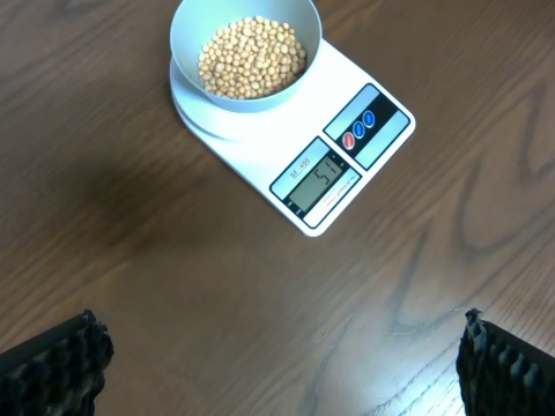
the bowl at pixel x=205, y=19 gripper-relative location	7.0 cm to the left / 7.7 cm up / 29.1 cm forward
the display at pixel x=325, y=173 left-right offset from the gripper axis	3.6 cm to the right
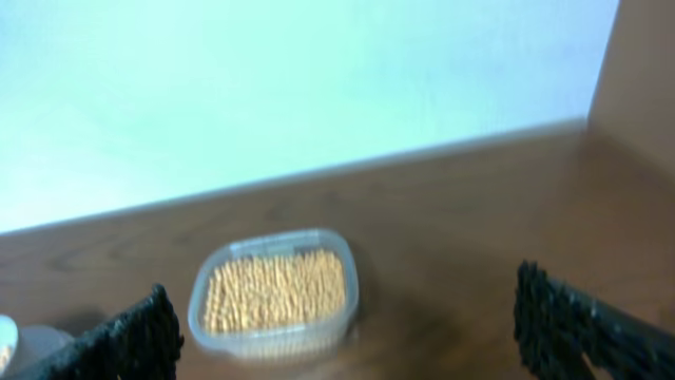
the bowl at pixel x=303, y=338 gripper-relative location	2.7 cm to the left / 16.4 cm down / 13.8 cm forward
